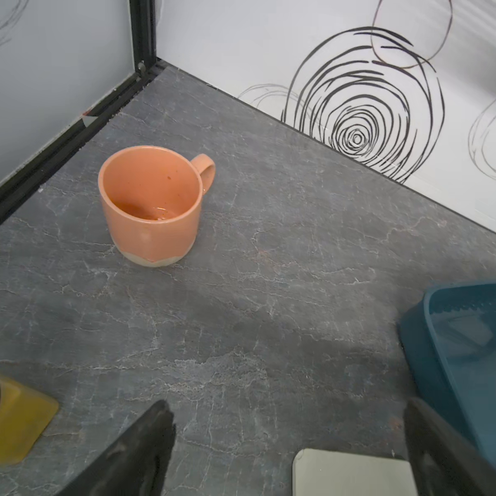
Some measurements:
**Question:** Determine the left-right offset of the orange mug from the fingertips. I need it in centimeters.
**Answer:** 14.8 cm to the left

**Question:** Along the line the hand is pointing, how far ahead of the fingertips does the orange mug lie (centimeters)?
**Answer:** 24.3 cm

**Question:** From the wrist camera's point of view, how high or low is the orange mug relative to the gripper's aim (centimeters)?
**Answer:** 1.1 cm up

